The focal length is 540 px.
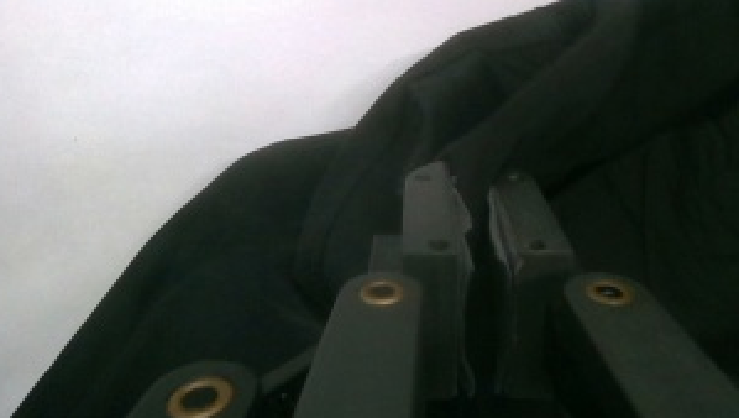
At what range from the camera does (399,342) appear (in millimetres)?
64

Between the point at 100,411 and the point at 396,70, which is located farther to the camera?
the point at 396,70

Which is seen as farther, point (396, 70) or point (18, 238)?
point (396, 70)

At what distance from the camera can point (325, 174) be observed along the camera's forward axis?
0.617 ft

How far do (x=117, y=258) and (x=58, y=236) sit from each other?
18mm

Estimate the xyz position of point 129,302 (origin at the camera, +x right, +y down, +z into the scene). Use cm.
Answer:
(-6.1, 2.4, 14.3)

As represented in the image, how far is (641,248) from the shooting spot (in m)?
0.200

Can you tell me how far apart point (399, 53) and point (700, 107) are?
0.449 ft

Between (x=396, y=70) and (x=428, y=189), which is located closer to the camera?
(x=428, y=189)

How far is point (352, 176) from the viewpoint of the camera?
185 millimetres

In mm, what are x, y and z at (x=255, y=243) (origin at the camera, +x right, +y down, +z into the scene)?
(-35, 11, 171)

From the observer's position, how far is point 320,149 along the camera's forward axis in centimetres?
19.4

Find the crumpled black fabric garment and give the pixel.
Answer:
[656,186]

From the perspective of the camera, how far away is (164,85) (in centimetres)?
20.4

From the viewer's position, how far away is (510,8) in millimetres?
297

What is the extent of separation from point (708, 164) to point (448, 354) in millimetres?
192

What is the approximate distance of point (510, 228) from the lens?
0.086 metres

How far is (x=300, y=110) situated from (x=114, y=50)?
73mm
